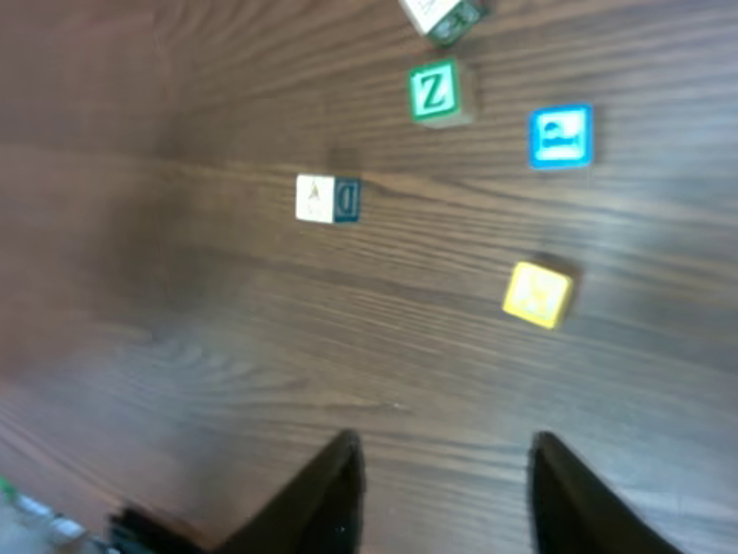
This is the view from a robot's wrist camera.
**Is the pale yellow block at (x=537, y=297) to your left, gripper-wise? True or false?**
False

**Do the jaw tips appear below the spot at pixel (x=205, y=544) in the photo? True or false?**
False

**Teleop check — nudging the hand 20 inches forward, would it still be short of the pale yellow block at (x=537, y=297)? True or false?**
False

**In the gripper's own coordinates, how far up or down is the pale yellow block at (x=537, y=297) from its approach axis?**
Down by 2.0 inches

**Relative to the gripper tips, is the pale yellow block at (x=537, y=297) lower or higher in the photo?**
Higher

